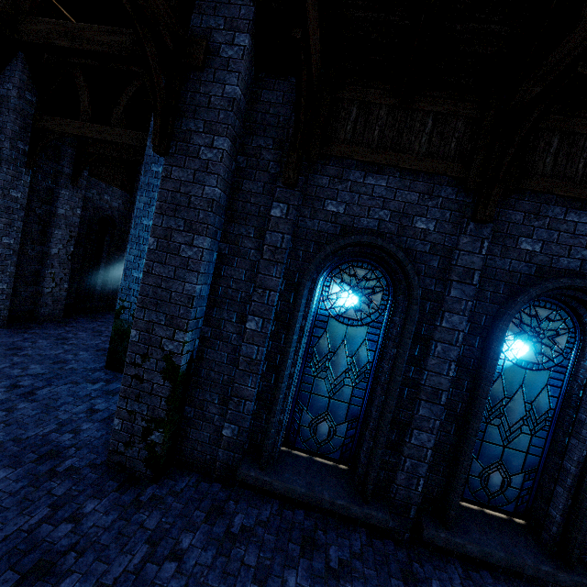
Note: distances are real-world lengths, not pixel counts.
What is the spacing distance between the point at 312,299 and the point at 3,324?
36.6 feet

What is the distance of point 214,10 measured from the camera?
14.6 feet

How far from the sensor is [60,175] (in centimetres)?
1061

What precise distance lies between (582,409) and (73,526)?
24.6 feet

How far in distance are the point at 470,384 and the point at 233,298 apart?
13.4 feet

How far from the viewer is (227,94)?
14.7 feet

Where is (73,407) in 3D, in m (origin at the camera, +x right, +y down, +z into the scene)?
(-4.82, 2.50, 6.44)

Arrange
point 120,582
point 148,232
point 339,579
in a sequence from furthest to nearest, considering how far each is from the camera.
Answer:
1. point 148,232
2. point 339,579
3. point 120,582

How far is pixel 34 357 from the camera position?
827 centimetres

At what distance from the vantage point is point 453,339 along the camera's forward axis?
4574mm

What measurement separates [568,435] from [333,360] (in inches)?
153

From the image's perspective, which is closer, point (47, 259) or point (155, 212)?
point (155, 212)

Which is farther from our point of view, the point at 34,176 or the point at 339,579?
the point at 34,176

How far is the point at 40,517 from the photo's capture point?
12.8 ft

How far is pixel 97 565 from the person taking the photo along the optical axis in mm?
3508

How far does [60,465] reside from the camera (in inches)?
189

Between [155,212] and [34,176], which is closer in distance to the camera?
[155,212]

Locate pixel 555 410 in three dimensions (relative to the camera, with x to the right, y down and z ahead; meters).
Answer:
(4.31, 1.93, 4.83)

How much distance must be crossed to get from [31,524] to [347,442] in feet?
15.2

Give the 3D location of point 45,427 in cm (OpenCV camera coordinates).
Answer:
(-473, 256, 560)

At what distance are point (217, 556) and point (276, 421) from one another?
184cm

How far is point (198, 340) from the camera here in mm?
5211

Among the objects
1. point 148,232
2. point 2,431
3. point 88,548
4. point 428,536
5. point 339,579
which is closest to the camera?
point 88,548
